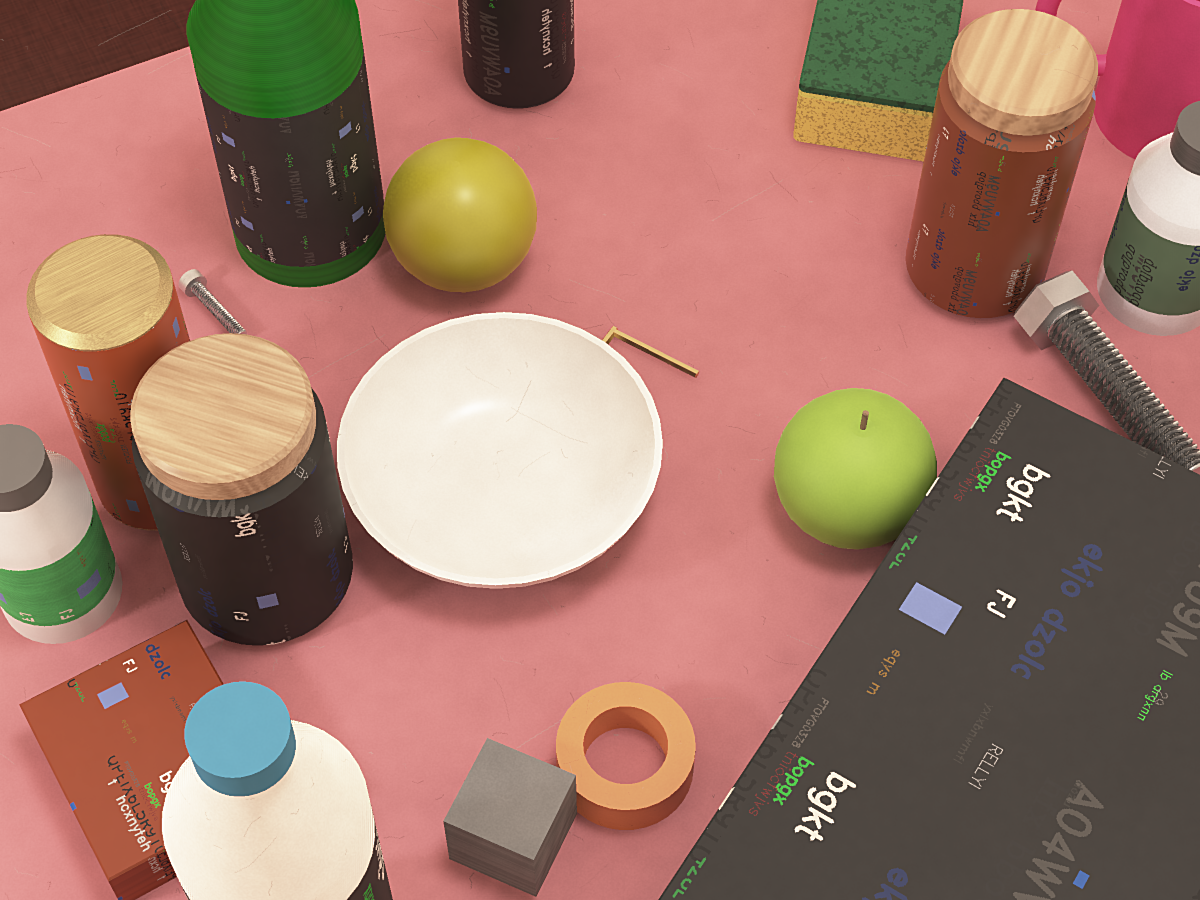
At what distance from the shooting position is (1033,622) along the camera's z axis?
76.9cm

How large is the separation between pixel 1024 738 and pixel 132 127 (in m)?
0.505

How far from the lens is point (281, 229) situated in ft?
2.908

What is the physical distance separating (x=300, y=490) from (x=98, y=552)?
0.106 meters

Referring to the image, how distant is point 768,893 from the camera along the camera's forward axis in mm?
712

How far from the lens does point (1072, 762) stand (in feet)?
2.422

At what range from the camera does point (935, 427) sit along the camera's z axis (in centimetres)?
88.0

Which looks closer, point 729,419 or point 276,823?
point 276,823

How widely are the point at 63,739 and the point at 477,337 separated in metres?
0.238

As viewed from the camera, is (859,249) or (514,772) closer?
(514,772)

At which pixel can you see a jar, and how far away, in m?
(1000, 161), 0.819 m

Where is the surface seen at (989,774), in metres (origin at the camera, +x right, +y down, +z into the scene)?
(0.138, 0.115, 0.736)

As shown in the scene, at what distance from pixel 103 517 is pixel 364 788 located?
0.263 m

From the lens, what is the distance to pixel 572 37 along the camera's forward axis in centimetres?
96.2

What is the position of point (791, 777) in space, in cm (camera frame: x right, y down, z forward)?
(6.8, 11.6, 73.5)

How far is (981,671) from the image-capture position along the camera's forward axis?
0.758 metres

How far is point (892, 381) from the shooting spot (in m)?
0.893

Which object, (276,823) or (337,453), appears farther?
(337,453)
